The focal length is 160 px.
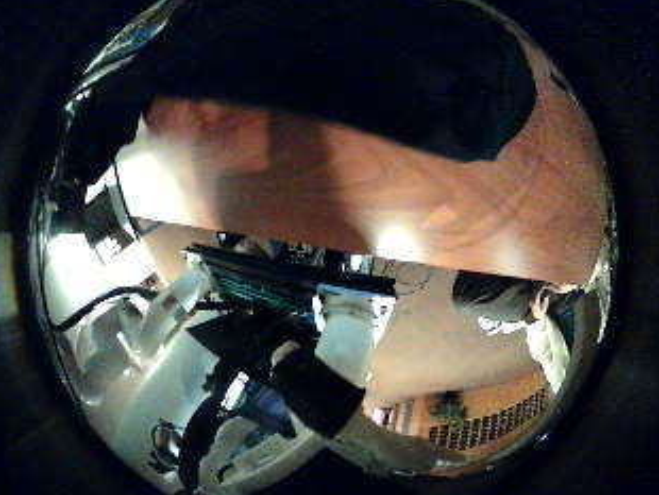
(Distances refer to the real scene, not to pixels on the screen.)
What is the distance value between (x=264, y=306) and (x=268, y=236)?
29.6 centimetres

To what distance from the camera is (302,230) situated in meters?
0.16

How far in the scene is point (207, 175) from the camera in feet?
0.50

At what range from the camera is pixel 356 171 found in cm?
11.2

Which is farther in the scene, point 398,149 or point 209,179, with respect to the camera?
point 209,179

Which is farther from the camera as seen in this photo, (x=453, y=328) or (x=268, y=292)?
(x=453, y=328)

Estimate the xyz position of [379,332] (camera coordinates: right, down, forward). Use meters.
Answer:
(0.097, 0.164, 0.281)

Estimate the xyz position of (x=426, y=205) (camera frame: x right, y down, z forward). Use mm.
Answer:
(74, -32, 109)

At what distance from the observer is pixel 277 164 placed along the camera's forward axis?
0.13 metres

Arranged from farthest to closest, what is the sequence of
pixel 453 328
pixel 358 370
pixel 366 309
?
pixel 453 328 → pixel 366 309 → pixel 358 370

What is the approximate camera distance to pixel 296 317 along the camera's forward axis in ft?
1.20

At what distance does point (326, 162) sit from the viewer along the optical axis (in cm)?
11.5

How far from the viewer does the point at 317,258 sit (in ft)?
1.09

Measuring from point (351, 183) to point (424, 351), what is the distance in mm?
2236

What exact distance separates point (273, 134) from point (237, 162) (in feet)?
0.17

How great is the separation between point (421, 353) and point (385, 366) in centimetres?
69.8

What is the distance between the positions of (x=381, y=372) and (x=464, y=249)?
9.985 feet

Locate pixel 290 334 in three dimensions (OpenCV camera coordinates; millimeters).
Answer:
(-108, 246, 410)

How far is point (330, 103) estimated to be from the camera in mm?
88

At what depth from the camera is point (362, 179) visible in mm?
114

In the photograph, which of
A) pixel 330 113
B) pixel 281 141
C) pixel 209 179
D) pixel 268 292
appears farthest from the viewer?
pixel 268 292

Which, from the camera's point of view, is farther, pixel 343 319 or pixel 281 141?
pixel 343 319

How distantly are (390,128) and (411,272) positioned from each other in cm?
113.4
